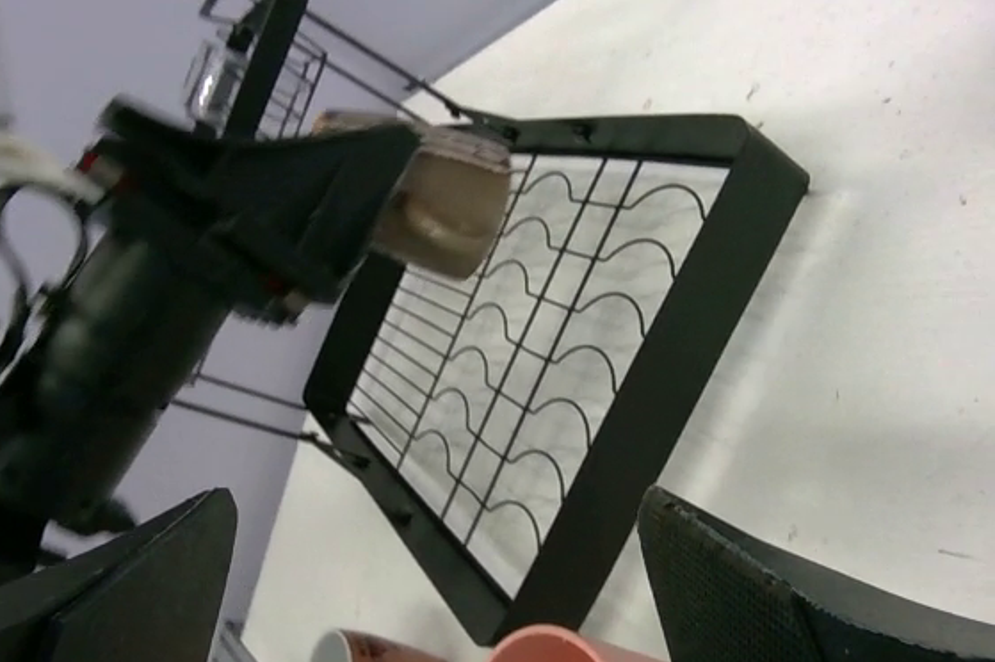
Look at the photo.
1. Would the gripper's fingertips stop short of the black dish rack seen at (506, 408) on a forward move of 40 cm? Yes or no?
no
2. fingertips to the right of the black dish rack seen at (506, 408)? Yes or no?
no
